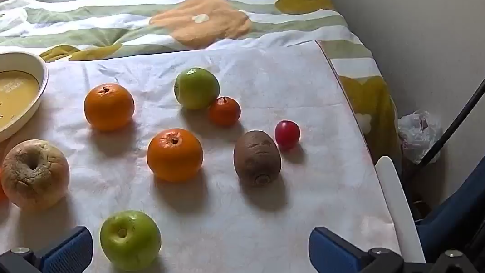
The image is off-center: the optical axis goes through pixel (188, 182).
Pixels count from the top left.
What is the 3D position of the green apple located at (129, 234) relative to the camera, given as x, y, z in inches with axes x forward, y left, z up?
(10.5, 2.2, -2.7)
